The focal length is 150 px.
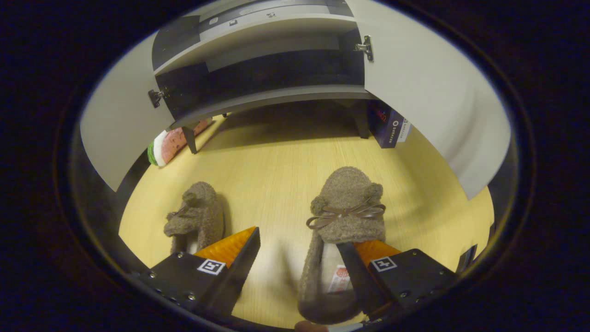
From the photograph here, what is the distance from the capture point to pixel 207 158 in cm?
34.3

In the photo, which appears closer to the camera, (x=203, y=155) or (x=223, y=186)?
(x=223, y=186)

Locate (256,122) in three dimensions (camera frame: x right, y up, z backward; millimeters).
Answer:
(-121, 164, -430)

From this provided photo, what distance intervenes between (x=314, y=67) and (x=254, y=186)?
475mm

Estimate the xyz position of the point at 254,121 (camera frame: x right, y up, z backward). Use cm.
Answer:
(-13.2, 17.4, -44.0)

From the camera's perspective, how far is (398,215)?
176mm

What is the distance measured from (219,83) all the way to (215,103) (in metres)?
0.260

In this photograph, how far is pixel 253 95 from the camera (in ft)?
0.913

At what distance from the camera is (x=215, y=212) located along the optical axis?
188 millimetres

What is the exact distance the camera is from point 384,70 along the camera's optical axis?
0.133 m

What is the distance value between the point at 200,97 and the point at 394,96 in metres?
0.541

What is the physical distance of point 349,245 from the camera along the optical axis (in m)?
0.104

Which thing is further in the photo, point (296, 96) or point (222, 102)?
point (222, 102)

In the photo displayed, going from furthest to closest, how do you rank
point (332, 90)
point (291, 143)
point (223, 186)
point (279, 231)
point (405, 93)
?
point (291, 143)
point (223, 186)
point (332, 90)
point (279, 231)
point (405, 93)

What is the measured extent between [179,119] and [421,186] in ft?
1.916

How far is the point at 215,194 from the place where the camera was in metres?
0.210

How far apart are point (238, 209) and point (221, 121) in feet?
1.459

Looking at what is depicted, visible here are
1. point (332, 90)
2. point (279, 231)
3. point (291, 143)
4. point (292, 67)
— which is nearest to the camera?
point (279, 231)

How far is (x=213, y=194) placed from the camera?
20.5cm

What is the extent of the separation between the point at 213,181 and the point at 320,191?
22.1 cm

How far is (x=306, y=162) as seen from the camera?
0.919 feet

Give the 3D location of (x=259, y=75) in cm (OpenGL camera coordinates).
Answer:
(-13.1, 38.4, -42.7)
